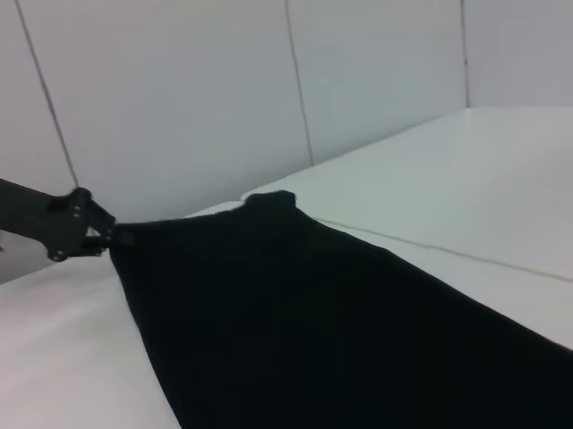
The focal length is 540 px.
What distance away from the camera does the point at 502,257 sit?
491 millimetres

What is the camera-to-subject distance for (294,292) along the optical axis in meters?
0.501

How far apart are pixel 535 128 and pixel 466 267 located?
0.519 m

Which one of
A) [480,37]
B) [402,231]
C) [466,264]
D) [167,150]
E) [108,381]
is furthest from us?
[480,37]

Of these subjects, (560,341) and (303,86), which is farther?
(303,86)

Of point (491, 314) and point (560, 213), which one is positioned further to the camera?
point (560, 213)

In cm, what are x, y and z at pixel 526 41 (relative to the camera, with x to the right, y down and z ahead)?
(42.7, -31.8, 99.5)

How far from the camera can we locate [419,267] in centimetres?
50.5

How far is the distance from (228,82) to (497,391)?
66.0 cm

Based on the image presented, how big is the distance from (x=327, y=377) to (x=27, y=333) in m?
0.323

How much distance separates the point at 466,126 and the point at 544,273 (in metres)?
0.606

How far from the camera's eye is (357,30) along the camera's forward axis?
38.10 inches

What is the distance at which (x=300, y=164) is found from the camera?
3.155 feet

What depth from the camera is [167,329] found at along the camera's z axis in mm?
478

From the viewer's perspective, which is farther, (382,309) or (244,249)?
(244,249)

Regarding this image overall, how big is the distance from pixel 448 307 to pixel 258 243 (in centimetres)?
26.7

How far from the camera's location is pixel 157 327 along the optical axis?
0.485 meters

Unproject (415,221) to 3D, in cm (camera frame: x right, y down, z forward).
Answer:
(14.1, 0.6, 61.6)

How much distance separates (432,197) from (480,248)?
0.544ft

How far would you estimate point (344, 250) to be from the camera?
572 millimetres

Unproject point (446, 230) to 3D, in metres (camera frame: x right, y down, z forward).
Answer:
(0.163, 0.015, 0.575)

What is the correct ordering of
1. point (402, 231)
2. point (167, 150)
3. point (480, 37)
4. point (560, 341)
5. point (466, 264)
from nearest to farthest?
1. point (560, 341)
2. point (466, 264)
3. point (402, 231)
4. point (167, 150)
5. point (480, 37)

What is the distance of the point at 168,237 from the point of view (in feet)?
2.306
